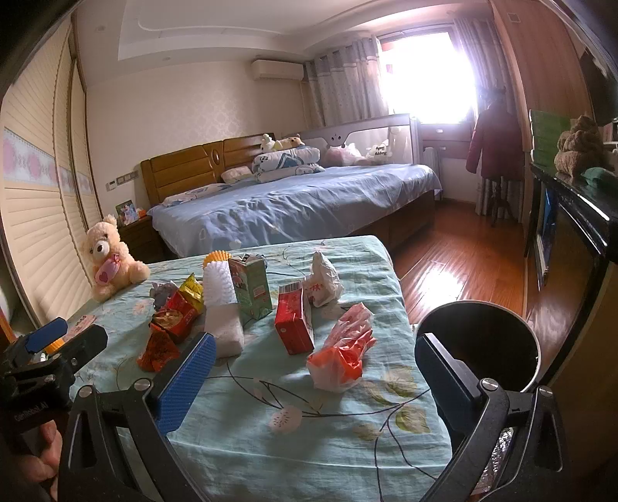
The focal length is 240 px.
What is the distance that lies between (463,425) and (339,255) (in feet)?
1.389

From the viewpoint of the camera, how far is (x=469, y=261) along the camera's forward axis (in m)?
1.269

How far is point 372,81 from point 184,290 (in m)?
3.076

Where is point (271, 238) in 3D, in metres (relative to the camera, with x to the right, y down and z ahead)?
(-0.138, -0.087, 0.760)

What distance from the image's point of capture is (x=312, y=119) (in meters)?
3.147

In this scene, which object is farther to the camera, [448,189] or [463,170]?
[448,189]

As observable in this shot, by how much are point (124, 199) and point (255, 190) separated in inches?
65.26

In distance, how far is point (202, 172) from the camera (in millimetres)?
2326

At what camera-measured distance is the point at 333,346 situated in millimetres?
213

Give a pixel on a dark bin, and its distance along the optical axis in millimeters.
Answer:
(479,343), 332 millimeters

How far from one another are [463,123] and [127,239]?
141.15 inches

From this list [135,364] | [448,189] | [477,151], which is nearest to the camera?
[135,364]

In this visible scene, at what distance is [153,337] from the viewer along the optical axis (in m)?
0.256

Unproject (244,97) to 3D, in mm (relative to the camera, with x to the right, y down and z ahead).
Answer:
(-909, -2202, 2460)

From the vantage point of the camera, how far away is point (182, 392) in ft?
0.236

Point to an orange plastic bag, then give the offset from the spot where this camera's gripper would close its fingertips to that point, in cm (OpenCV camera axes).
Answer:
(342, 356), offset (2.4, 4.5, 7.2)

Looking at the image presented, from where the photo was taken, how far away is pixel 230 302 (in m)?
0.332

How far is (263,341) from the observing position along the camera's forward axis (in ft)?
0.940

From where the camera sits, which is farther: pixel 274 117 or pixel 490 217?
pixel 274 117
